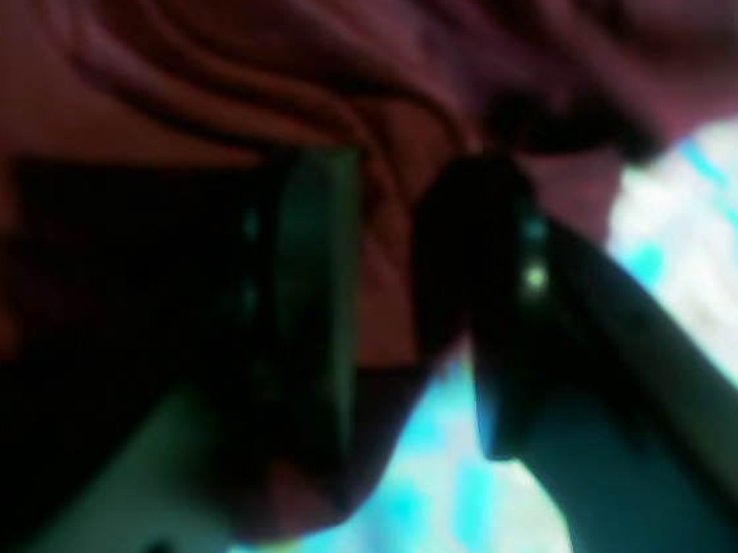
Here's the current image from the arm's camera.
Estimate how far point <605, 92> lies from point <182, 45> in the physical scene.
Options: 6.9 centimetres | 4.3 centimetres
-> 6.9 centimetres
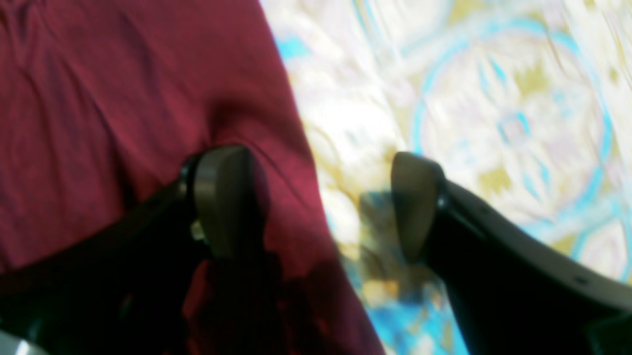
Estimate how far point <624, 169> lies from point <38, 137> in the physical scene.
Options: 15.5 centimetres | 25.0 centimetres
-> 25.0 centimetres
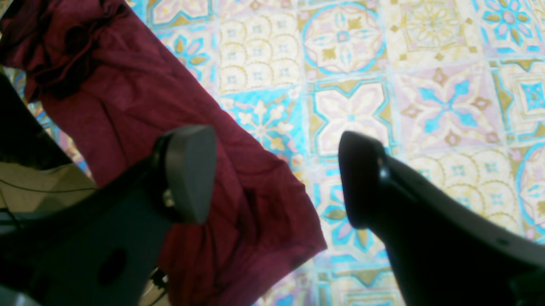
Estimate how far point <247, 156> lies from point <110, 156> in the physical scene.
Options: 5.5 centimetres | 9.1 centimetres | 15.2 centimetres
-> 15.2 centimetres
